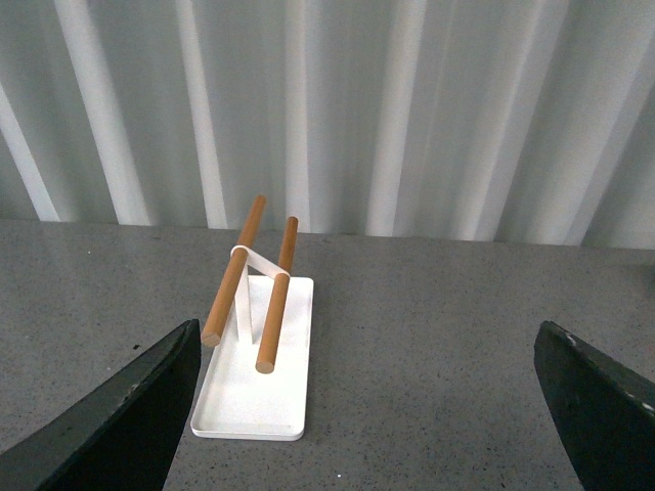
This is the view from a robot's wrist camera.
(1) How far should I advance the hand so its fingertips are level with the white tray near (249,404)? Tell me briefly.
Solution: Estimated 20.3 cm.
(2) What's the planar correction from the current tool axis to the white tray? Tell me briefly.
Solution: Shift 8.8 cm left and 27.2 cm down.
